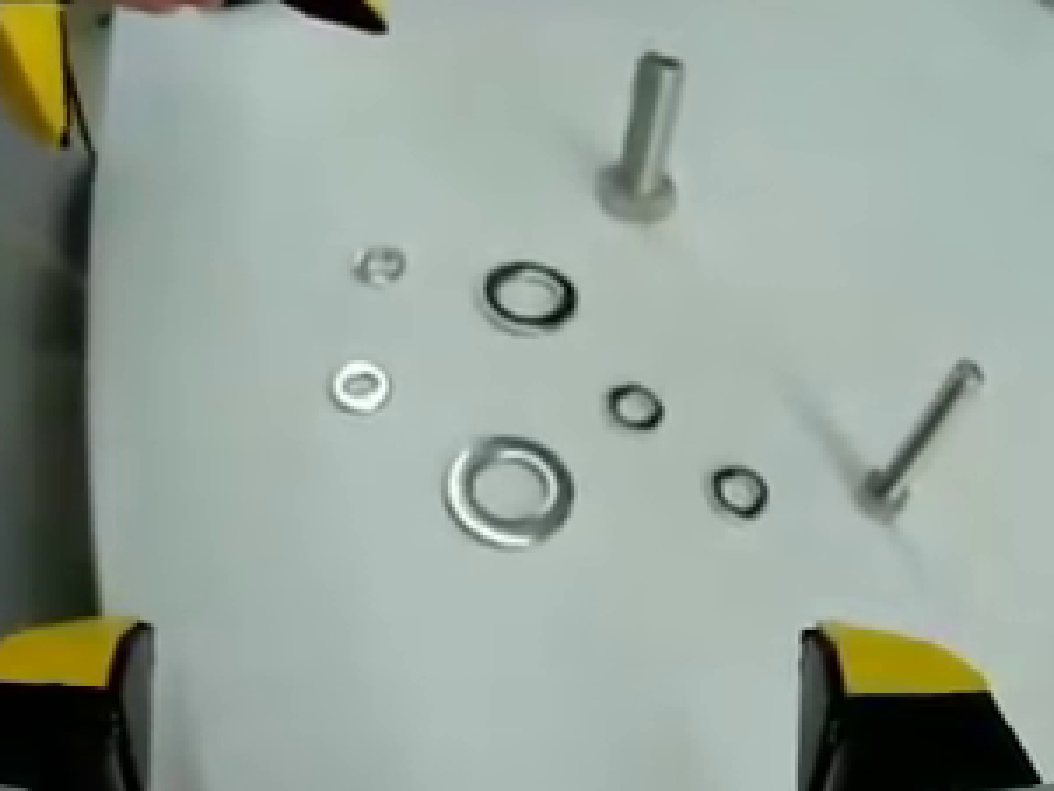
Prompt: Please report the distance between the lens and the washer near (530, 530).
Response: Relative to the camera, the washer near (530, 530) sits at a depth of 19.7 cm.

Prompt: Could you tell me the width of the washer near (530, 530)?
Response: Side to side, the width of the washer near (530, 530) is about 3.6 cm.

